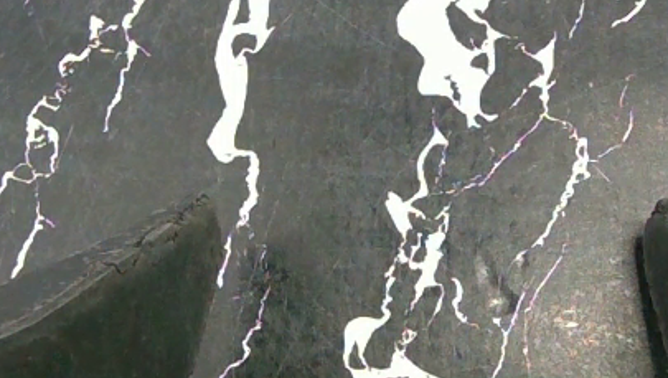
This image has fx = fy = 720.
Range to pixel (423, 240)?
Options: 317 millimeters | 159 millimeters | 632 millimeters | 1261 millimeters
159 millimeters
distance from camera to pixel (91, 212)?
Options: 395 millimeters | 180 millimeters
180 millimeters
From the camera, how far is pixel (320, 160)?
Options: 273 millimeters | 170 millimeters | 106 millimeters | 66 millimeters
170 millimeters
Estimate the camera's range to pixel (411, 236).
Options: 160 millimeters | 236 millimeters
160 millimeters
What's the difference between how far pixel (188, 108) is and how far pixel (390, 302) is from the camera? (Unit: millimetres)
26 millimeters.
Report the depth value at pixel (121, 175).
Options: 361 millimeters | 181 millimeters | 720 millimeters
181 millimeters
